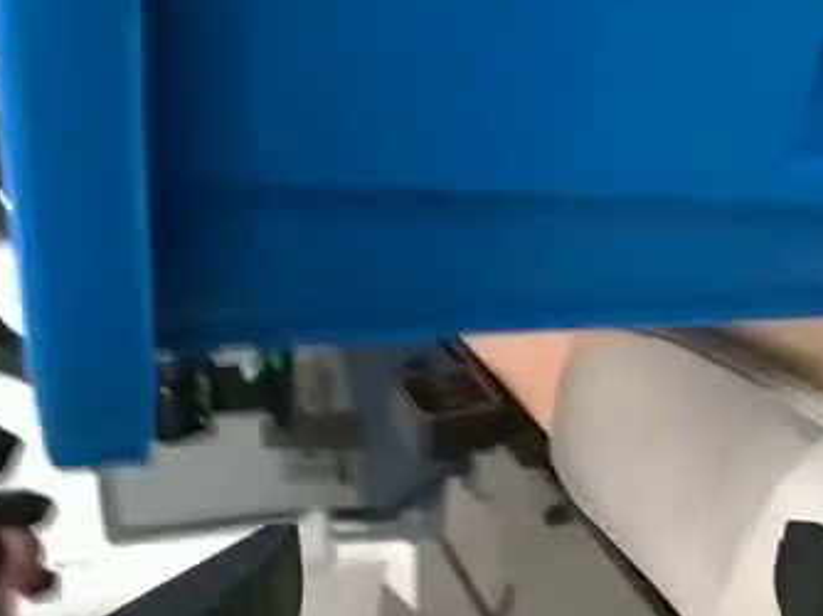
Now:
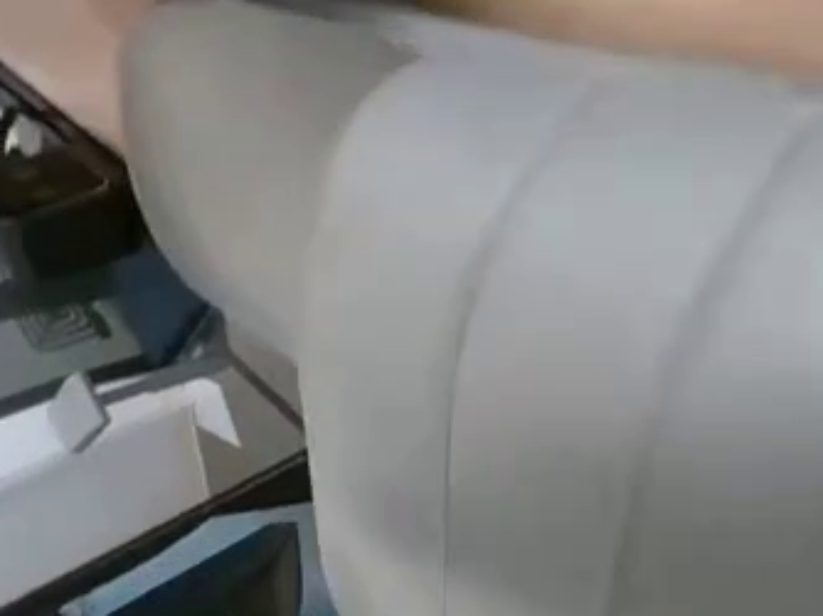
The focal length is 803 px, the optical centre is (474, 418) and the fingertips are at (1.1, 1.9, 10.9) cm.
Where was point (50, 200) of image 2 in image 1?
[456, 407]
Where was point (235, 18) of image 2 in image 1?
[668, 350]
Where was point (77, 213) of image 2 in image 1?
[472, 418]
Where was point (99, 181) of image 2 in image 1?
[490, 400]
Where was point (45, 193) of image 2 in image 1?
[454, 401]
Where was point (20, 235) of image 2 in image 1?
[433, 426]
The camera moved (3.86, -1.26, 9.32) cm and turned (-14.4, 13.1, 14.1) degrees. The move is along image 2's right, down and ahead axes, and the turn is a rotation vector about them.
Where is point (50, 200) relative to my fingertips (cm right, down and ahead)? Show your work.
Match in image 1: (456, 407)
Lens distortion: small
Without the rotation = (456, 407) rotated by (14.4, -13.1, -14.1) degrees = (237, 226)
Parallax in x = 237 − 50 = 187 px
Pixels from centre = 237 − 474 = -237 px
Depth = (focal length × move right − pixels from centre × move ahead) / parallax = (803 × 3.86 − (-237) × 9.32) / 187 = (3099.58 − (-2208.84)) / 187 = 5308.42 / 187 = 28.4 cm
Right of the camera ≈ -15.2 cm
Down from the camera ≈ -7.8 cm
Offset = (right, down, depth) − fingertips = (-15.2, -7.8, 28.4) − (1.1, 1.9, 10.9) = (-16.3, -9.7, 17.5) cm
Is that point where the fingertips would close? no
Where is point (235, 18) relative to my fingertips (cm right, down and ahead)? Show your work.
Match in image 1: (668, 350)
Lens distortion: small
Without the rotation = (668, 350) rotated by (14.4, -13.1, -14.1) degrees = (439, 119)
Parallax in x = 439 − 235 = 204 px
Pixels from centre = 439 − 474 = -35 px
Depth = (focal length × move right − pixels from centre × move ahead) / parallax = (803 × 3.86 − (-35) × 9.32) / 204 = (3099.58 − (-326.2)) / 204 = 3425.78 / 204 = 16.8 cm
Right of the camera ≈ -5.1 cm
Down from the camera ≈ -8.5 cm
Offset = (right, down, depth) − fingertips = (-5.1, -8.5, 16.8) − (1.1, 1.9, 10.9) = (-6.2, -10.4, 5.9) cm
Is that point where the fingertips would close? no
